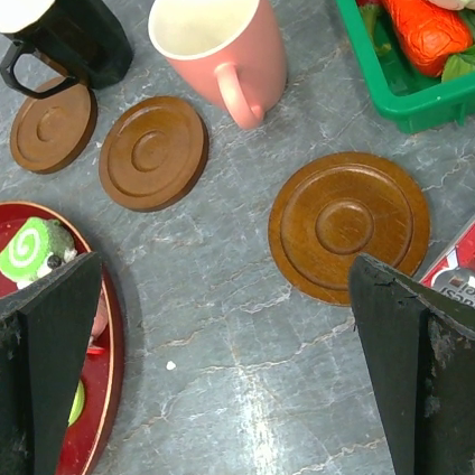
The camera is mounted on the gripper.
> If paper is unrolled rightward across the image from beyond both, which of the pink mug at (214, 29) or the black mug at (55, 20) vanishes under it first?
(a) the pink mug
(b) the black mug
(b) the black mug
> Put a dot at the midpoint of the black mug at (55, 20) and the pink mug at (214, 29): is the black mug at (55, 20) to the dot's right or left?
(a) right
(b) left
(b) left
